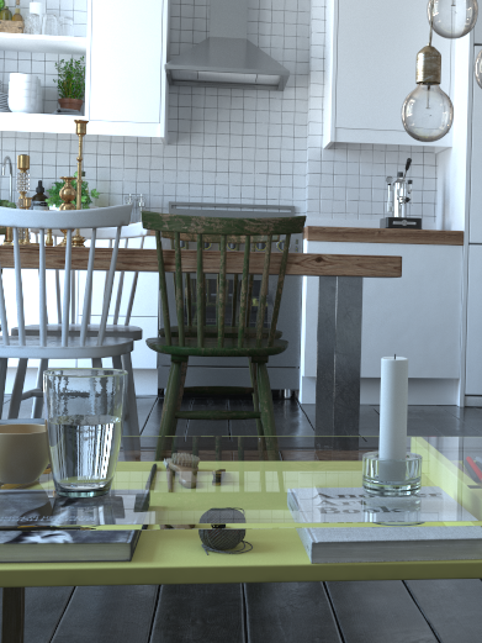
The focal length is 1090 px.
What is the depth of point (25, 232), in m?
3.334
